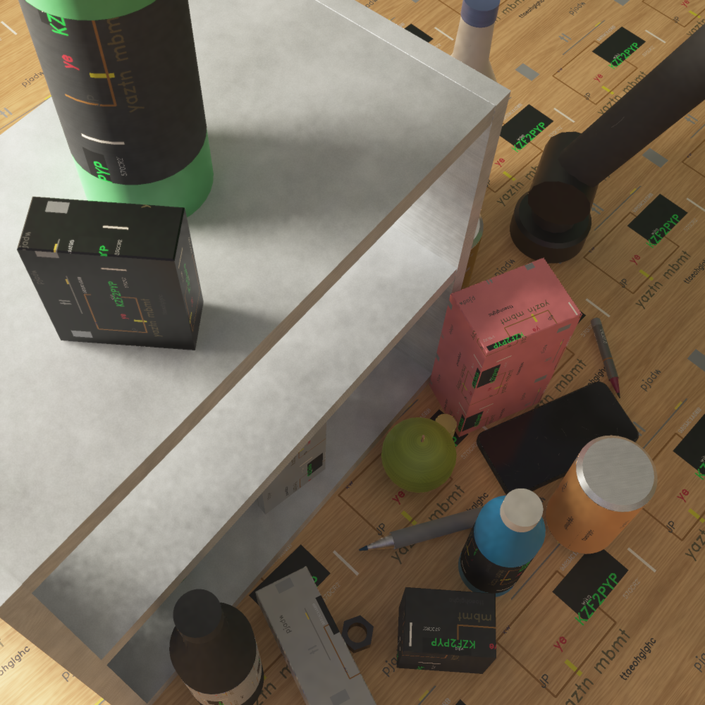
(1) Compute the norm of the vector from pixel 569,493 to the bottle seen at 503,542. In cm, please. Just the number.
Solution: 9.5
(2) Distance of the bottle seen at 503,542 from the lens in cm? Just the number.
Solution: 71.1
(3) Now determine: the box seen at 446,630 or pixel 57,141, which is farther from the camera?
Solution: box seen at 446,630
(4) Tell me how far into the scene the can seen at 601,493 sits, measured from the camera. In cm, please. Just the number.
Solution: 73.7
